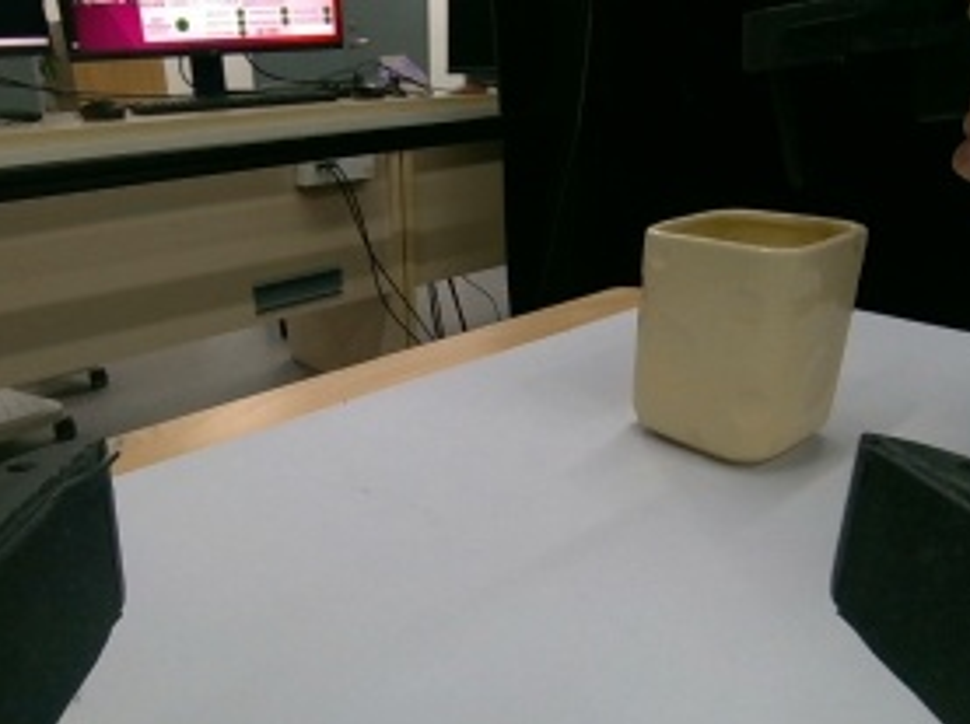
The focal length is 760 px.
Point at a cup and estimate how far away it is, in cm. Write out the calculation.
Location: (751, 271)
Edges: (644, 325), (846, 345)
Size in pixels = sqrt((846 - 644)^2 + (345 - 325)^2) = 203 px
Actual size: about 9.7 cm
Depth = focal length * actual size / size in pixels = 760 * 9.7 / 203 = 36.3 cm
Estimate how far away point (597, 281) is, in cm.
139.2
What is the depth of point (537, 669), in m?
0.260
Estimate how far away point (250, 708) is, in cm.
25.0
